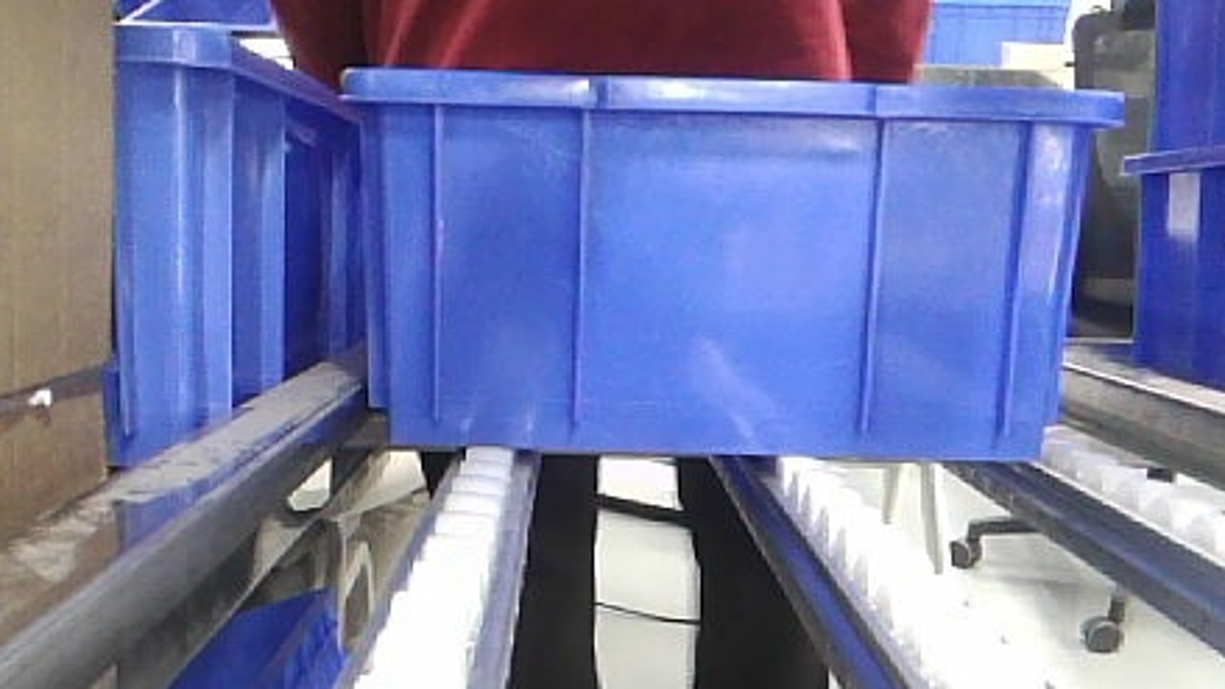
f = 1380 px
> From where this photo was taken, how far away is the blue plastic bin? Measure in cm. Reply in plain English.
The distance between the camera and the blue plastic bin comes out to 63.6 centimetres.
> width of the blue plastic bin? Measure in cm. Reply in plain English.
For the blue plastic bin, the width is 17.2 centimetres.
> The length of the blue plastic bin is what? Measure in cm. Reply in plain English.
End to end, the blue plastic bin spans about 33.1 centimetres.
